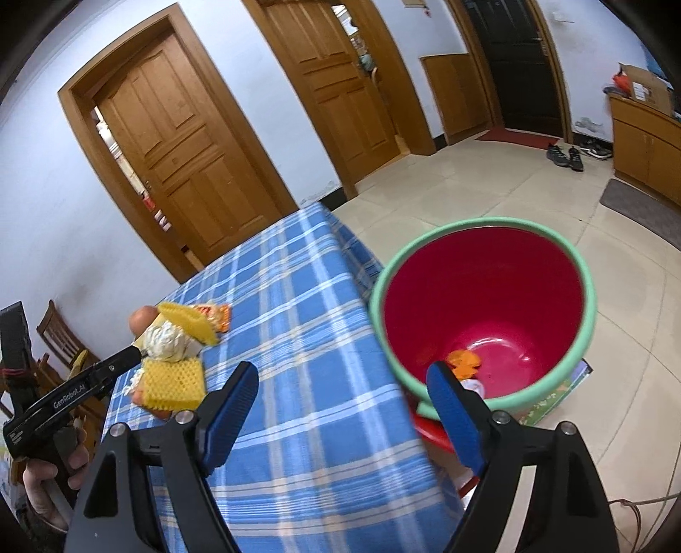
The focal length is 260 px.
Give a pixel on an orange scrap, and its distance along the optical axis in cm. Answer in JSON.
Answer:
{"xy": [466, 362], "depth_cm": 41.2}

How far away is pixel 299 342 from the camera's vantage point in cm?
25.8

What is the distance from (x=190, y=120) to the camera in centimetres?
126.7

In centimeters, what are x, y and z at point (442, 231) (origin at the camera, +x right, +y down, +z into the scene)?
(13.2, -8.4, 31.8)

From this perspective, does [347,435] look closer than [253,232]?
Yes

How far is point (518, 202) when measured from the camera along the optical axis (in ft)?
3.60

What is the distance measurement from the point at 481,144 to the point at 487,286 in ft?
7.18

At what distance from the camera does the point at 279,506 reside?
14.5 cm

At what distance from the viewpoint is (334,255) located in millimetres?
337

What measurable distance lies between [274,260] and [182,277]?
153.6 centimetres

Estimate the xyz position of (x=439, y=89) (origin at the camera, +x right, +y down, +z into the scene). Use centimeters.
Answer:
(85.7, -180.9, 164.0)

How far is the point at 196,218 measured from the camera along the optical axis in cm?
172.2

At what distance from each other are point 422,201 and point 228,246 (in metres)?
1.48

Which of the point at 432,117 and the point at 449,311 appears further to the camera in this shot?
the point at 432,117

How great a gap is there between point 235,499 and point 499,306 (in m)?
0.45

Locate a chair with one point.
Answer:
[59,335]

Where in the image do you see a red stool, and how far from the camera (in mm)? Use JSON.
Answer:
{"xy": [430, 430], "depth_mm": 205}

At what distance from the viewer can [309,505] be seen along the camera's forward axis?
0.461 feet

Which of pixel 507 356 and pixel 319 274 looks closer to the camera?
pixel 319 274

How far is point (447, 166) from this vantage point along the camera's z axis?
168.3 centimetres
